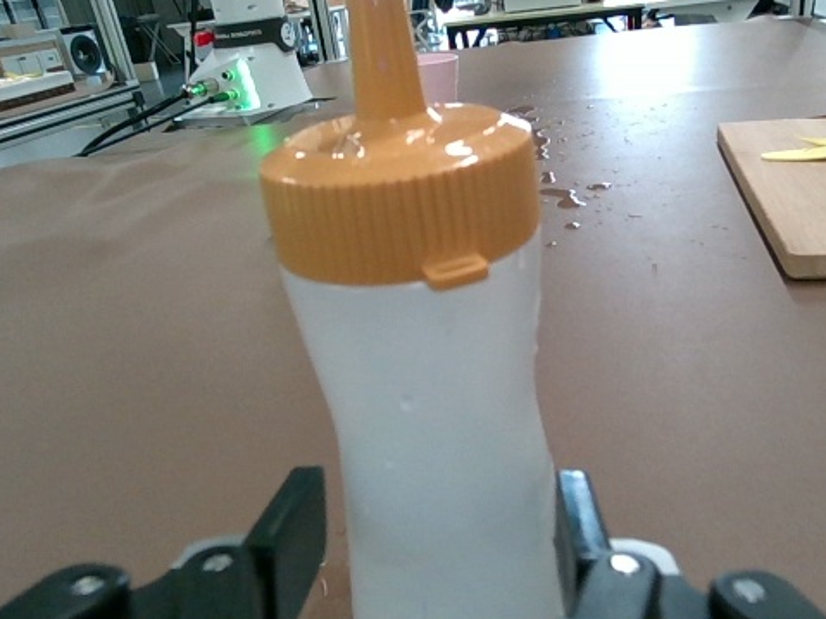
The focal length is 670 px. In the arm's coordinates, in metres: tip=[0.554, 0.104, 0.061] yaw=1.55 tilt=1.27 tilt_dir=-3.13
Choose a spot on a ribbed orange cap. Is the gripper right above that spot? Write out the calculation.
Ribbed orange cap: at (400, 192)
Spot straight below the gripper: (443, 502)
Error right in the picture ≈ 0.007 m, after correcting for the viewing angle (in raw pixels, the point is left of the landing spot)
Error up in the picture ≈ -0.021 m, after correcting for the viewing angle (in raw pixels, the point is above the landing spot)
Picture right, in the arm's axes = (cos(yaw), sin(yaw)) = (cos(1.55), sin(1.55)) = (0.021, 1.000)
Picture up, in the arm's axes = (-sin(yaw), cos(yaw)) = (-1.000, 0.021)
Move = error right × picture right + error up × picture up = 0.007 × (0.021, 1.000) + (-0.021) × (-1.000, 0.021) = (0.021, 0.007) m
New position = tip + move = (0.554, 0.104) + (0.021, 0.007) = (0.575, 0.111) m
Length of the move = √(0.021² + 0.007²) = 0.022 m
Lined up (within 0.02 m)? 0.022 ≥ 0.02, so no
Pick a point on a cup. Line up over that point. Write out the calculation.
Cup: at (438, 68)
Spot straight below the gripper: (443, 502)
Error right in the picture ≈ -0.016 m
Error up in the picture ≈ 0.435 m
Picture right, in the arm's axes = (cos(yaw), sin(yaw)) = (cos(1.55), sin(1.55)) = (0.021, 1.000)
Picture up, in the arm's axes = (-sin(yaw), cos(yaw)) = (-1.000, 0.021)
Move = error right × picture right + error up × picture up = -0.016 × (0.021, 1.000) + 0.435 × (-1.000, 0.021) = (-0.435, -0.007) m
New position = tip + move = (0.554, 0.104) + (-0.435, -0.007) = (0.119, 0.097) m
Length of the move = √((-0.435)² + (-0.007)²) = 0.435 m
Lined up already (within 0.02 m)? 0.435 ≥ 0.02, so no
